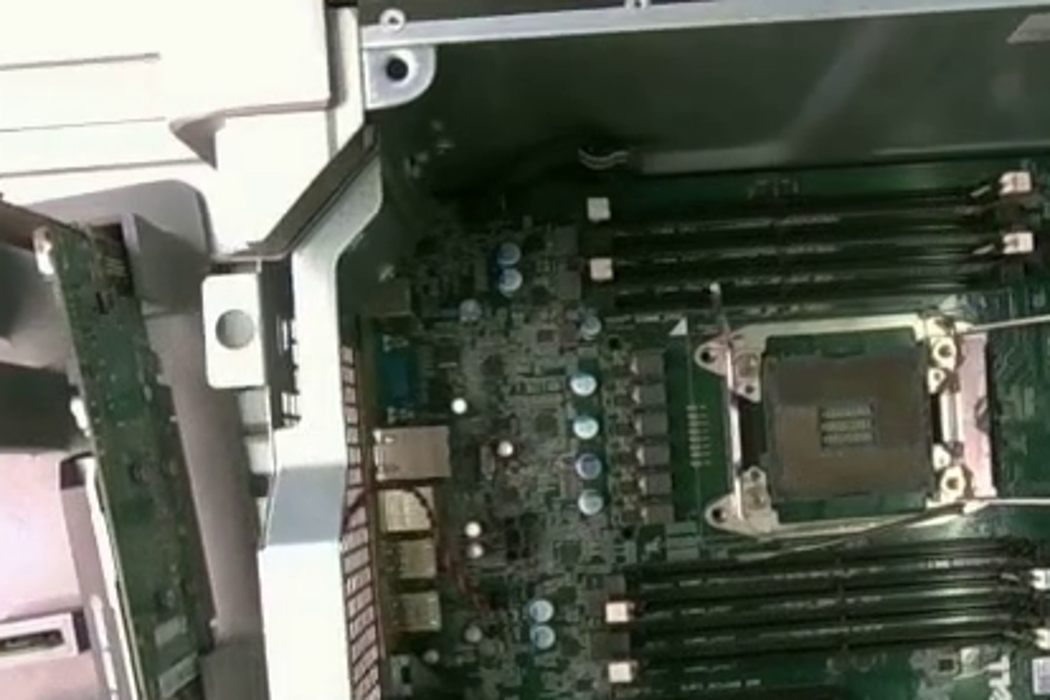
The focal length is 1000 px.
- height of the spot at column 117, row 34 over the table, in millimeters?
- It's 0mm up.
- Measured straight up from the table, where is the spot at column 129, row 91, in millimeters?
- Its height is 0mm.
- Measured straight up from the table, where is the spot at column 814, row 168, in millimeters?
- Its height is 16mm.
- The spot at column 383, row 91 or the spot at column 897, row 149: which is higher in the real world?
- The spot at column 383, row 91 is higher.
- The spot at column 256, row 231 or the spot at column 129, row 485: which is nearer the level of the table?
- The spot at column 129, row 485 is lower.
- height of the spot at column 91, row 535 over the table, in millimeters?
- It's 80mm up.
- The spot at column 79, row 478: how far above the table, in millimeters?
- Its height is 76mm.
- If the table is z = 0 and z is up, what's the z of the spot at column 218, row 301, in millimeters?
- It's 152mm up.
